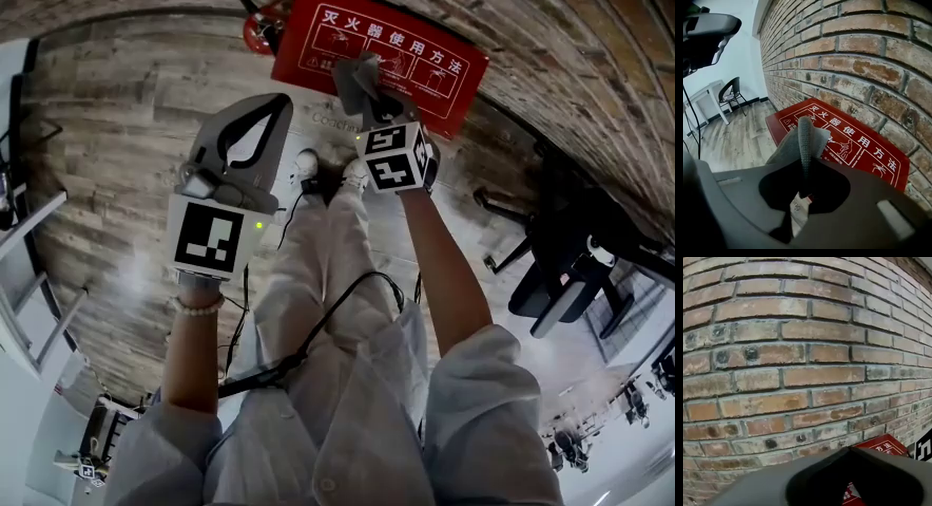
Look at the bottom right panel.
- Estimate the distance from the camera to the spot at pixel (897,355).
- 32.7 centimeters, roughly.
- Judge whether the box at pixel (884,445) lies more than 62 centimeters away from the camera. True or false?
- False.
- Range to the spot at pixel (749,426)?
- Its depth is about 29.3 centimeters.
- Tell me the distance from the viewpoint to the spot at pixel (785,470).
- About 6.4 centimeters.
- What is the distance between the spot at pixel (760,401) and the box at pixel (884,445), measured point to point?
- Close to 41.5 centimeters.
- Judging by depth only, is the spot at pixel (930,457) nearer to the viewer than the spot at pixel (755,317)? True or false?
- True.
